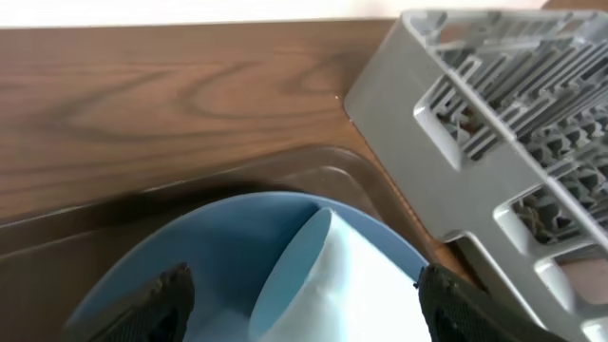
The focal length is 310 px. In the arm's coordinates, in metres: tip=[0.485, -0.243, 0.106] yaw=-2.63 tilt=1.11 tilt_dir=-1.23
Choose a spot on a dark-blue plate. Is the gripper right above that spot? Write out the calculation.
Dark-blue plate: pixel (218, 248)
Going straight down, the gripper lands at: (245, 332)
Error right in the picture ≈ -0.024 m
Error up in the picture ≈ 0.039 m
Picture right, in the arm's axes = (cos(yaw), sin(yaw)) = (cos(-2.63), sin(-2.63)) = (-0.872, -0.490)
Picture up, in the arm's axes = (-sin(yaw), cos(yaw)) = (0.490, -0.872)
Move = error right * picture right + error up * picture up = -0.024 * (-0.872, -0.490) + 0.039 * (0.490, -0.872) = (0.040, -0.022) m
New position = tip + move = (0.485, -0.243) + (0.040, -0.022) = (0.525, -0.265) m
Length of the move = sqrt(0.040^2 + (-0.022)^2) = 0.046 m
Lined up (within 0.02 m)? 0.046 >= 0.02, so no
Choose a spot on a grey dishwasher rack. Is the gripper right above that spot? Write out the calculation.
Grey dishwasher rack: pixel (475, 142)
Going straight down, the gripper lands at: (245, 332)
Error right in the picture ≈ 0.135 m
Error up in the picture ≈ 0.116 m
Picture right, in the arm's axes = (cos(yaw), sin(yaw)) = (cos(-2.63), sin(-2.63)) = (-0.872, -0.490)
Picture up, in the arm's axes = (-sin(yaw), cos(yaw)) = (0.490, -0.872)
Move = error right * picture right + error up * picture up = 0.135 * (-0.872, -0.490) + 0.116 * (0.490, -0.872) = (-0.061, -0.167) m
New position = tip + move = (0.485, -0.243) + (-0.061, -0.167) = (0.424, -0.410) m
Length of the move = sqrt((-0.061)^2 + (-0.167)^2) = 0.178 m
Lined up (within 0.02 m)? 0.178 >= 0.02, so no
